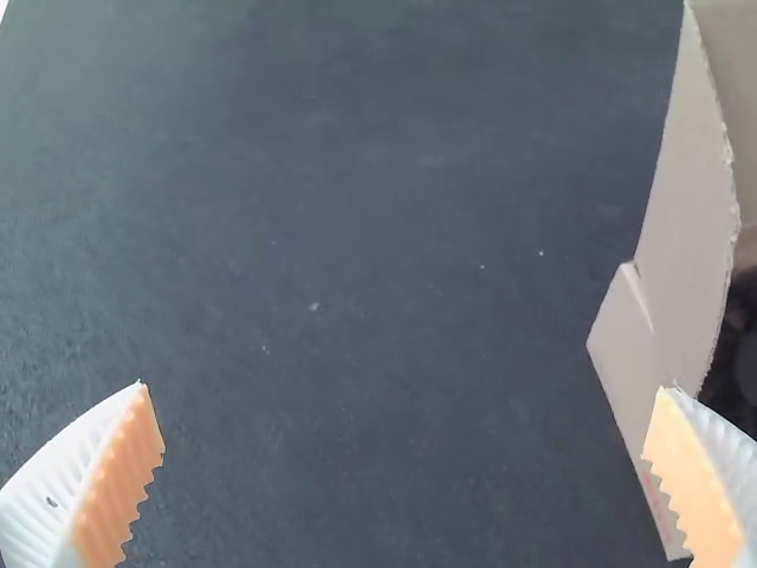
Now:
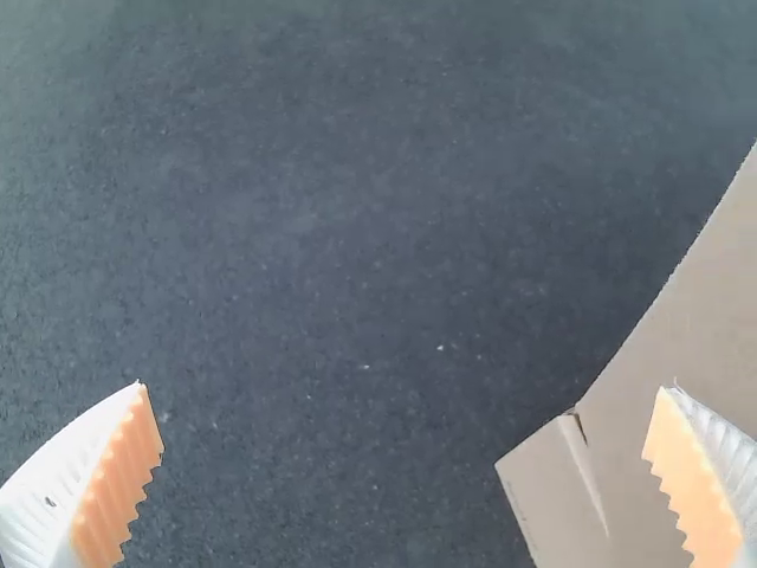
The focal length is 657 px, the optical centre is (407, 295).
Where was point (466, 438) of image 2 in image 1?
[563, 322]
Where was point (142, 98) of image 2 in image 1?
[285, 71]
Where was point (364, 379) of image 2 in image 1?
[480, 276]
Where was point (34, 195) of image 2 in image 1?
[192, 147]
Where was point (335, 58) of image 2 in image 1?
[447, 38]
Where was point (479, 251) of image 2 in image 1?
[571, 181]
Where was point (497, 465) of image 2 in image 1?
[588, 344]
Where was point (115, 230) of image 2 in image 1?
[268, 169]
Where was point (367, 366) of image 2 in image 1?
[482, 266]
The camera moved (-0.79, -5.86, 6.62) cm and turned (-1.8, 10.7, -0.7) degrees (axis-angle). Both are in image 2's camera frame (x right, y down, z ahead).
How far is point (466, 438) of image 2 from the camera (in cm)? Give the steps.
Match in image 1: (563, 322)
Lens distortion: small
Corrected for the turn = (563, 322) rotated by (1.8, -10.7, 0.7) degrees = (437, 302)
Parallax in y = 302 − 438 = -136 px
Pixels from centre = 302 − 295 = 7 px
Depth = (focal length × move down − pixels from centre × move ahead) ÷ parallax = (657 × (-5.86) − 7 × 6.62) ÷ (-136) = (-3850.02 − 46.34) ÷ (-136) = -3896.36 ÷ (-136) = 28.6 cm
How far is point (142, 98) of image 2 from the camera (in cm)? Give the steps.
Match in image 1: (285, 71)
Lens distortion: too large to triangulate
Estimated depth ≈ 34.0 cm
